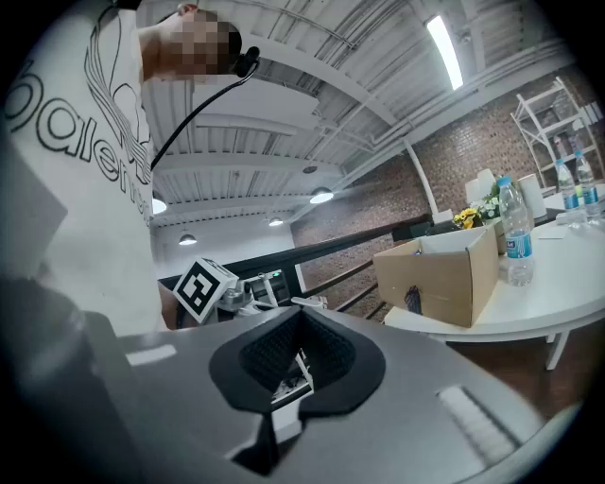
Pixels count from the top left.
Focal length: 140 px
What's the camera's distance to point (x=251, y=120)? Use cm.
The camera is 141.9 centimetres from point (x=251, y=120).
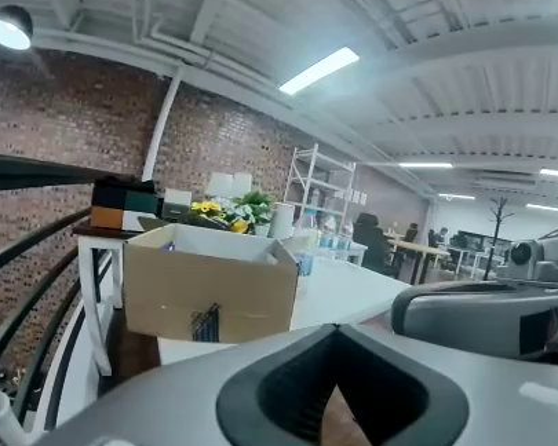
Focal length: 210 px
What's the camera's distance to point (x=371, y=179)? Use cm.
The camera is 459.3 centimetres from point (x=371, y=179).
